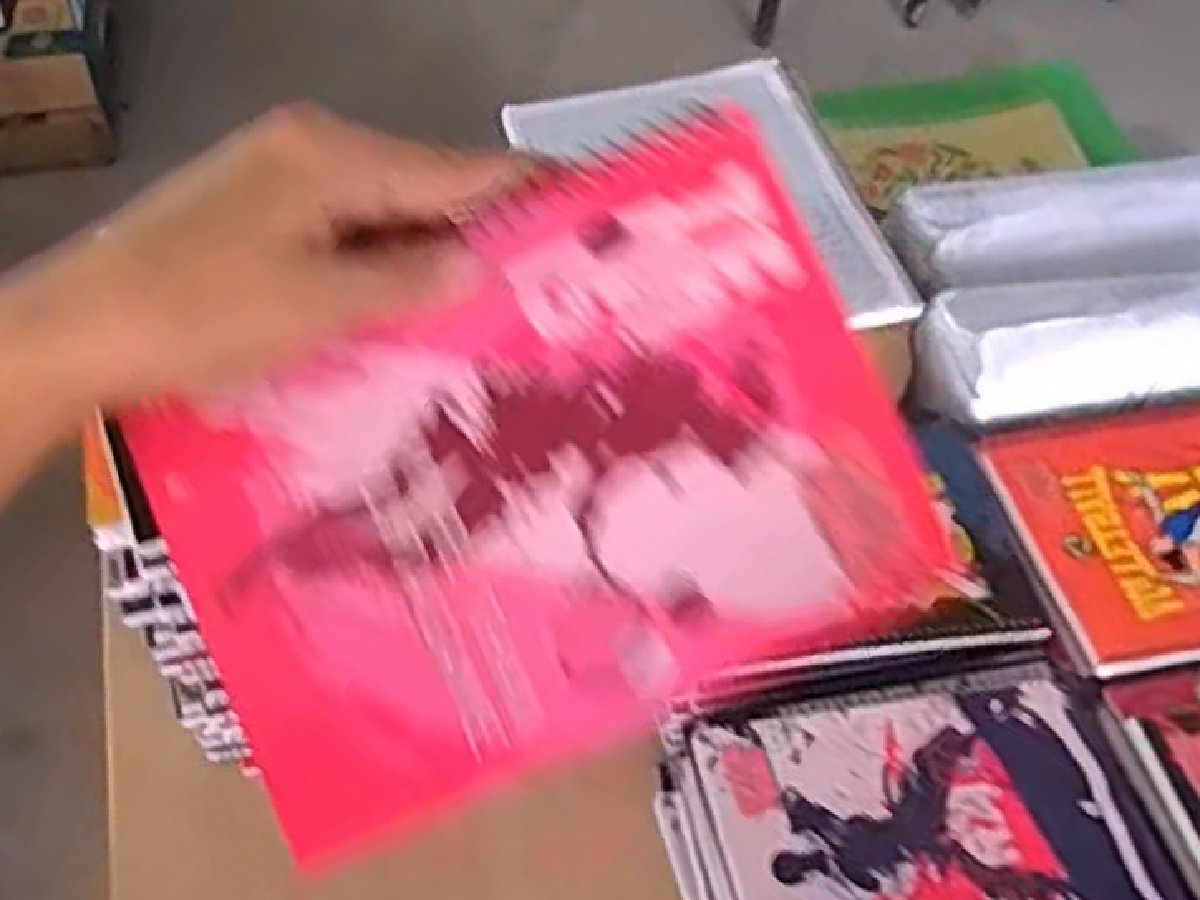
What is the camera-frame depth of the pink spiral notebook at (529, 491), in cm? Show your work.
Opposite edges: (161, 660), (851, 333)
Physical size parallel to the image plane ≈ 20.7 cm
Apparent size = sqrt((851 - 161)^2 + (660 - 333)^2) = 764 px
Focal length ≈ 1190 px
Depth = focal length * physical size / apparent size = 1190 * 20.7 / 764 = 32.2 cm
